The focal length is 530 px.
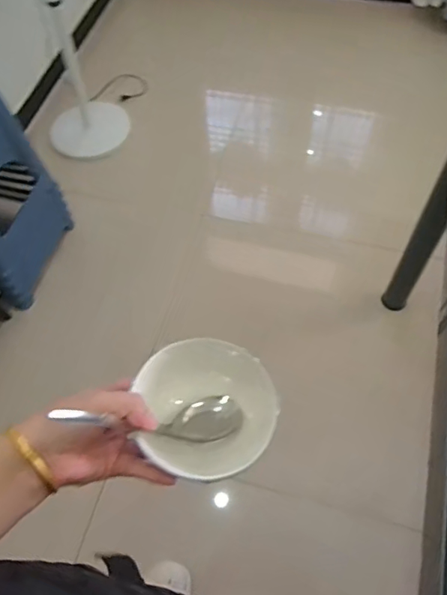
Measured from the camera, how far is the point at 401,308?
5.056 feet

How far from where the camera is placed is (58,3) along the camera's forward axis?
1602mm

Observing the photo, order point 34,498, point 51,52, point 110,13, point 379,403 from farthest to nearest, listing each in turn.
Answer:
point 110,13 → point 51,52 → point 379,403 → point 34,498

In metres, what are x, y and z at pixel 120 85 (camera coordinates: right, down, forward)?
(-0.406, -0.837, 2.042)

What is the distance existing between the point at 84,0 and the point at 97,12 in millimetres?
79

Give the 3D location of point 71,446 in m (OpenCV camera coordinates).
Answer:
(-0.108, 0.107, 0.374)

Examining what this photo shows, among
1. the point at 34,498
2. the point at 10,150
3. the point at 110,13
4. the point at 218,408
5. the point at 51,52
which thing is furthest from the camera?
the point at 110,13

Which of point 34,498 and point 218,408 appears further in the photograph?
point 218,408

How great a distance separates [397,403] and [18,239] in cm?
116.4

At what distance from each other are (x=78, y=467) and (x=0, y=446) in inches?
2.20

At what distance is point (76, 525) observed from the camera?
121.4 cm

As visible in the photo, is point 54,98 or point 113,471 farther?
point 54,98

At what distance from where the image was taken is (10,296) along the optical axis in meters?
1.49

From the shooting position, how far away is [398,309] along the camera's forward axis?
1.54 metres

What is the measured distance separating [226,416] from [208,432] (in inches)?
0.78

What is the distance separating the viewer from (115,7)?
100.41 inches

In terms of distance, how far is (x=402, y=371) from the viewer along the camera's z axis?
5.009ft

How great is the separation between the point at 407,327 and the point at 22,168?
3.853 ft

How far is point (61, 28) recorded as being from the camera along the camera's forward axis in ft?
5.74

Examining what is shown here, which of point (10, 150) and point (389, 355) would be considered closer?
point (10, 150)

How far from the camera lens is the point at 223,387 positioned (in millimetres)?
438

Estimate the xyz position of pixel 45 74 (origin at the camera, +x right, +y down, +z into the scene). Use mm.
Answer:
(-698, -875, 2019)

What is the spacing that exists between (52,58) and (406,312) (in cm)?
156.6
